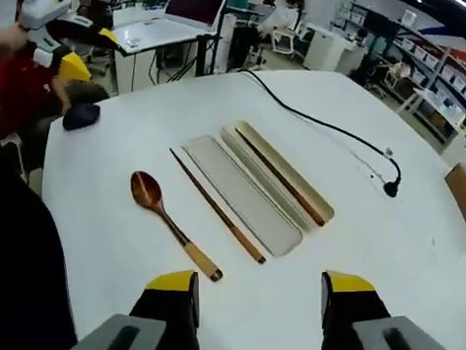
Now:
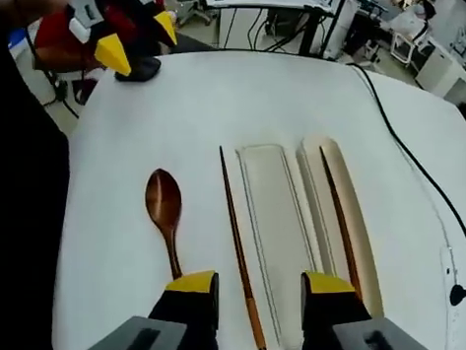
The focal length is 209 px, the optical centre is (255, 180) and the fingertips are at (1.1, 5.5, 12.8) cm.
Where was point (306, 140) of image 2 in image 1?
[226, 127]
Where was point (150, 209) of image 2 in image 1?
[138, 199]
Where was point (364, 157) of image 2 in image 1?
[269, 128]
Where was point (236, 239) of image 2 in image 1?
[207, 198]
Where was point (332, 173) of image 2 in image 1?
[251, 141]
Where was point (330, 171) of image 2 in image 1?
[249, 141]
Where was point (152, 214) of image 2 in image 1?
[141, 202]
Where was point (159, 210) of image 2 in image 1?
[147, 196]
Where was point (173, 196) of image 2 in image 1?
[153, 185]
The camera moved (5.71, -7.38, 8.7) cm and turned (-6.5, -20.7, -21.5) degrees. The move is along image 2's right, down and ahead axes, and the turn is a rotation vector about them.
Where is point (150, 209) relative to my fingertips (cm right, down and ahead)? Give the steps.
Match in image 1: (138, 199)
Lens distortion: large, but it has little effect on this depth
Without the rotation = (138, 199) rotated by (6.5, 20.7, 21.5) degrees = (227, 149)
Parallax in x = 227 - 150 = 77 px
Pixels from centre = 227 - 255 = -28 px
Depth = (focal length × move right - pixels from centre × move ahead) / parallax = (209 × 5.71 - (-28) × 8.7) / 77 = (1193.39 - (-243.6)) / 77 = 1436.99 / 77 = 18.7 cm
Right of the camera ≈ -10.5 cm
Down from the camera ≈ 2.8 cm
From the fingertips = (right, down, depth) - fingertips = (-10.5, 2.8, 18.7) - (1.1, 5.5, 12.8) = (-11.6, -2.7, 5.9) cm
Would the fingertips close on that exact spot? no
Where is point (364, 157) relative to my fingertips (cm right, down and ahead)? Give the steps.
Match in image 1: (269, 128)
Lens distortion: large, but it has little effect on this depth
Without the rotation = (269, 128) rotated by (6.5, 20.7, 21.5) degrees = (378, 120)
Parallax in y = 120 - 157 = -37 px
Pixels from centre = 120 - 180 = -60 px
Depth = (focal length × move down - pixels from centre × move ahead) / parallax = (209 × (-7.38) - (-60) × 8.7) / (-37) = (-1542.42 - (-522)) / (-37) = -1020.42 / (-37) = 27.6 cm
Right of the camera ≈ 15.9 cm
Down from the camera ≈ -3.5 cm
From the fingertips = (right, down, depth) - fingertips = (15.9, -3.5, 27.6) - (1.1, 5.5, 12.8) = (14.8, -9.0, 14.8) cm
Would the fingertips close on that exact spot? no
